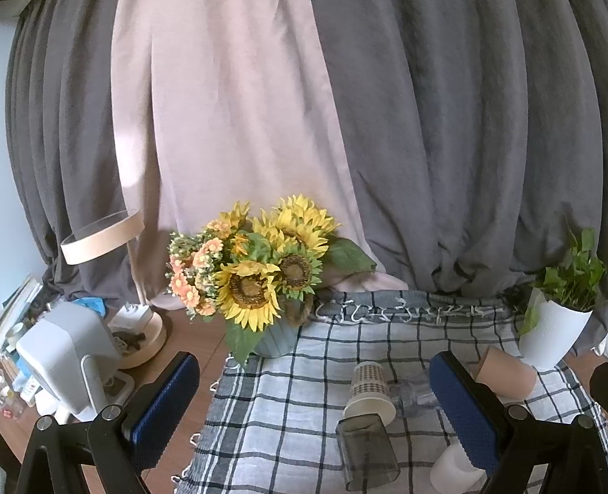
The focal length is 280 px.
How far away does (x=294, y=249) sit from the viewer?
1.201 ft

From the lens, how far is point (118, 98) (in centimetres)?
44.4

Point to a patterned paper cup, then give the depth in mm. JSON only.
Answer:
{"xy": [368, 392], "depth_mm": 326}

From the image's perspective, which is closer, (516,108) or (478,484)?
(478,484)

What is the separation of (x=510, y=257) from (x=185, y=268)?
1.867ft

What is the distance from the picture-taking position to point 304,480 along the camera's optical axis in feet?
0.870

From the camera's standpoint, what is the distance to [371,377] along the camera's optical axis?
359 mm

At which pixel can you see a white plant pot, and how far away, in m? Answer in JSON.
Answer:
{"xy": [550, 334], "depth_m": 0.327}

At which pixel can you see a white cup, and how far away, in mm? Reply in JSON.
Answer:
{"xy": [450, 473], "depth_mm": 206}

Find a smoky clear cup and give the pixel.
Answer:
(366, 450)

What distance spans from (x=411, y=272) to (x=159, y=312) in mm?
622

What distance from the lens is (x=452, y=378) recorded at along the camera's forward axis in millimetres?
83

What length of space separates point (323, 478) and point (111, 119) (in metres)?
0.792

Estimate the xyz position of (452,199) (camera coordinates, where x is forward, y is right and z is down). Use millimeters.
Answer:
(451, 265, -92)

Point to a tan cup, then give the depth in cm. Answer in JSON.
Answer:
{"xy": [505, 377], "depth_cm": 31.8}

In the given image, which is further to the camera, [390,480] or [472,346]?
[472,346]

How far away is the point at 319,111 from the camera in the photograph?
480 millimetres

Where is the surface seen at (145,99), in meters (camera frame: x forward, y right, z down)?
(0.457, -0.329, -0.313)

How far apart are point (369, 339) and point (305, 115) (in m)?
0.422

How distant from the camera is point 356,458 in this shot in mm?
249

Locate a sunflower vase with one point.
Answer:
(267,325)

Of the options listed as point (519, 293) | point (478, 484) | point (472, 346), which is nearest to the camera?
point (478, 484)

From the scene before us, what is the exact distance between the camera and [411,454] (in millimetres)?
280
